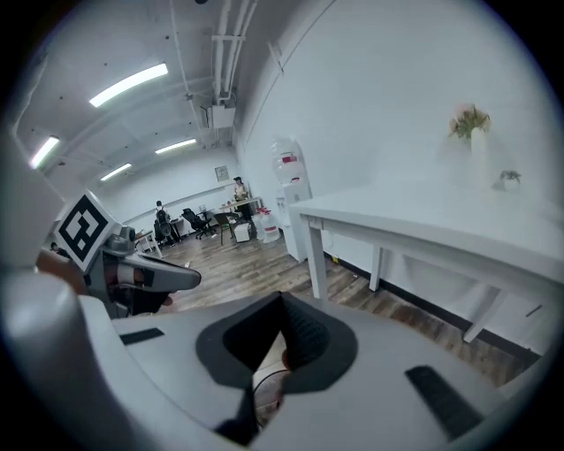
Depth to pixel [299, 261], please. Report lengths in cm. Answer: around 145.8 centimeters
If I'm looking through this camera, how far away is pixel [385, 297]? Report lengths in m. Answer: around 0.721 meters
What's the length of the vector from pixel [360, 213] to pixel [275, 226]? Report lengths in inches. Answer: around 81.2 inches
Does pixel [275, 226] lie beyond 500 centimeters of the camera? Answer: no
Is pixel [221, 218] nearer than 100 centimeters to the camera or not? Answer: no
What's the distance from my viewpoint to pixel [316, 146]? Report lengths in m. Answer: around 1.035 meters
